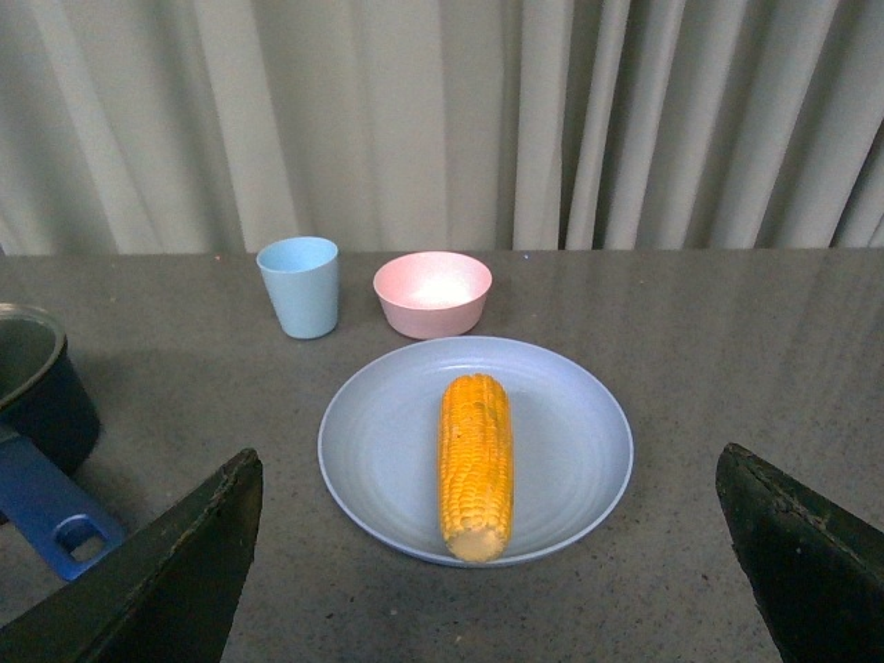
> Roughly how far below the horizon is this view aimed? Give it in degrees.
Approximately 33 degrees
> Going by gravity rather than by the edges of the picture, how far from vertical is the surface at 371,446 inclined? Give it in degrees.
Approximately 73 degrees
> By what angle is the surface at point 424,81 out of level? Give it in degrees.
Approximately 86 degrees
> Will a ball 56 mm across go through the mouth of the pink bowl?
Yes
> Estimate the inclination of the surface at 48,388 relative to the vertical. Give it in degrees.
Approximately 7 degrees
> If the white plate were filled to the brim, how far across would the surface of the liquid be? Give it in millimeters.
Approximately 214 mm
